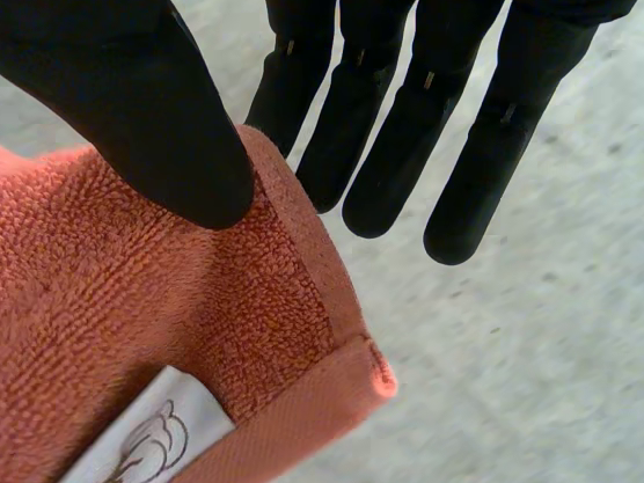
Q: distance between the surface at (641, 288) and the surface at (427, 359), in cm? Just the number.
22.1
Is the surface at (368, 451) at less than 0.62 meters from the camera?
yes
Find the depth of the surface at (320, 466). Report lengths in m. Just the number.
0.444
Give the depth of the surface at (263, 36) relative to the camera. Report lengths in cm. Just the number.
54.2
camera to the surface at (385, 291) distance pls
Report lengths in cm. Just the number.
47.2
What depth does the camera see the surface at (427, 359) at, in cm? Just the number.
45.5
